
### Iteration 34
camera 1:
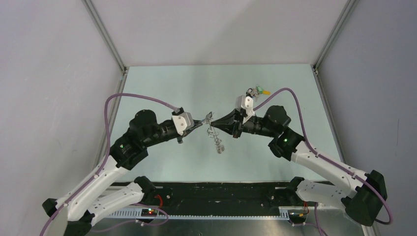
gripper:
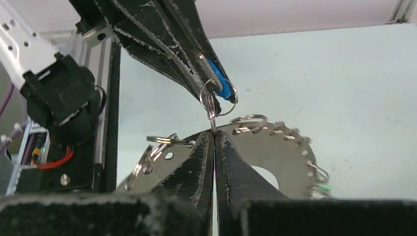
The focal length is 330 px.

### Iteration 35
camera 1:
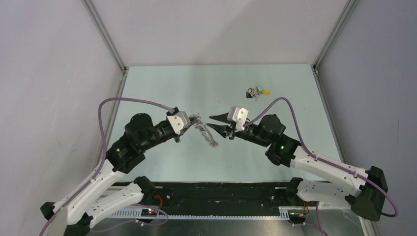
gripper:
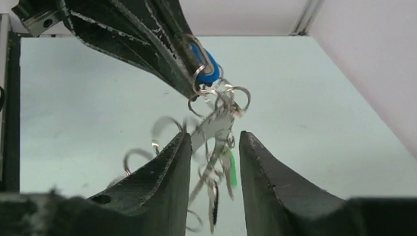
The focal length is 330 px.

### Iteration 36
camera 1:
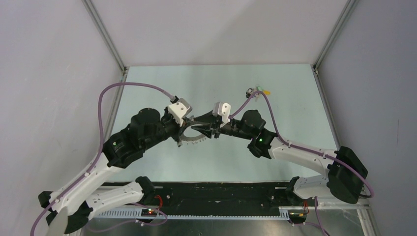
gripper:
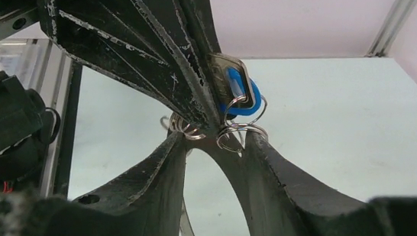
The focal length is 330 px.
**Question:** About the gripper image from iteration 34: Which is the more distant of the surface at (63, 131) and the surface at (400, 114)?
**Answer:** The surface at (400, 114).

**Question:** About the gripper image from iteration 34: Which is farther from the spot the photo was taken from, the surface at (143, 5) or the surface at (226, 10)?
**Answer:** The surface at (226, 10) sits farther back.

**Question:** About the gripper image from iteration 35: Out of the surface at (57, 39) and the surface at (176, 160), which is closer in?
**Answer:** That would be the surface at (176, 160).

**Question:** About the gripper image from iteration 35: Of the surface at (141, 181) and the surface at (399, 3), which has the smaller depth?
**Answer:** The surface at (141, 181) is closer.

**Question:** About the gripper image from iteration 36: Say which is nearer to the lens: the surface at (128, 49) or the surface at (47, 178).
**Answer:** The surface at (128, 49) is closest.

